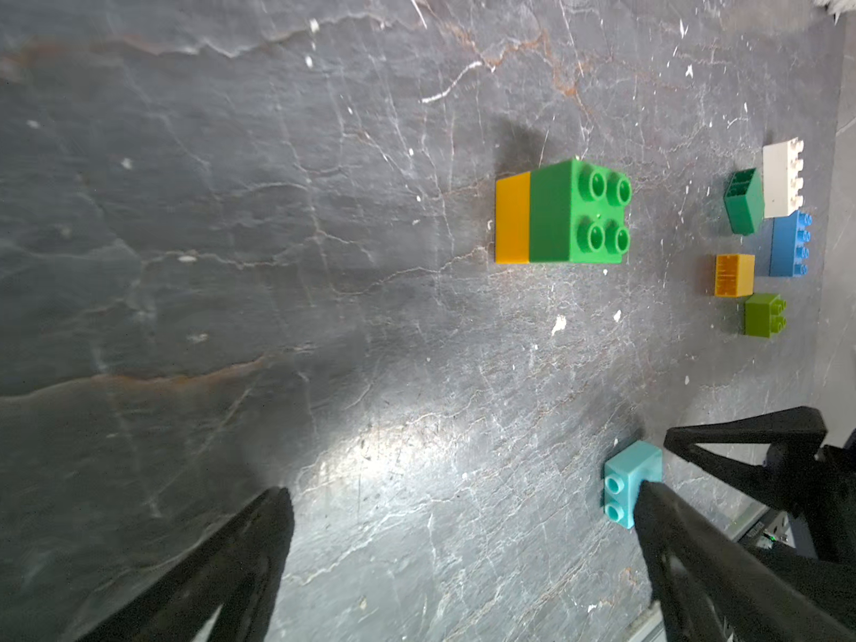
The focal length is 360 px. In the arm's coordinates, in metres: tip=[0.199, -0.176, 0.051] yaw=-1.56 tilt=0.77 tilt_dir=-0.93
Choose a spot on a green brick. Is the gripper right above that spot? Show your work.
Green brick: at (581, 195)
Where the gripper would land: (395, 455)
Gap right in the picture ≈ 0.048 m
Gap up in the picture ≈ 0.083 m
Picture right, in the arm's axes = (cos(yaw), sin(yaw)) = (cos(-1.56), sin(-1.56)) = (0.011, -1.000)
Picture up, in the arm's axes = (-sin(yaw), cos(yaw)) = (1.000, 0.011)
Move = gap right × picture right + gap up × picture up = 0.048 × (0.011, -1.000) + 0.083 × (1.000, 0.011) = (0.084, -0.047) m
New position = tip + move = (0.199, -0.176) + (0.084, -0.047) = (0.283, -0.223) m
Length of the move = √(0.084² + (-0.047)²) = 0.096 m
Lined up (within 0.02 m)? 0.096 ≥ 0.02, so no
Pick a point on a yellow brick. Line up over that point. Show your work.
Yellow brick: at (510, 188)
Where the gripper would land: (395, 455)
Gap right in the picture ≈ 0.044 m
Gap up in the picture ≈ 0.091 m
Picture right, in the arm's axes = (cos(yaw), sin(yaw)) = (cos(-1.56), sin(-1.56)) = (0.011, -1.000)
Picture up, in the arm's axes = (-sin(yaw), cos(yaw)) = (1.000, 0.011)
Move = gap right × picture right + gap up × picture up = 0.044 × (0.011, -1.000) + 0.091 × (1.000, 0.011) = (0.091, -0.043) m
New position = tip + move = (0.199, -0.176) + (0.091, -0.043) = (0.290, -0.219) m
Length of the move = √(0.091² + (-0.043)²) = 0.101 m
Lined up to begin with (within 0.02 m)? 0.101 ≥ 0.02, so no
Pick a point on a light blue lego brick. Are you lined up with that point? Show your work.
Light blue lego brick: at (635, 466)
Where the gripper would land: (395, 455)
Gap right in the picture ≈ 0.142 m
Gap up in the picture ≈ -0.041 m
Picture right, in the arm's axes = (cos(yaw), sin(yaw)) = (cos(-1.56), sin(-1.56)) = (0.011, -1.000)
Picture up, in the arm's axes = (-sin(yaw), cos(yaw)) = (1.000, 0.011)
Move = gap right × picture right + gap up × picture up = 0.142 × (0.011, -1.000) + (-0.041) × (1.000, 0.011) = (-0.039, -0.142) m
New position = tip + move = (0.199, -0.176) + (-0.039, -0.142) = (0.160, -0.318) m
Length of the move = √((-0.039)² + (-0.142)²) = 0.147 m
Lined up (within 0.02 m)? 0.147 ≥ 0.02, so no
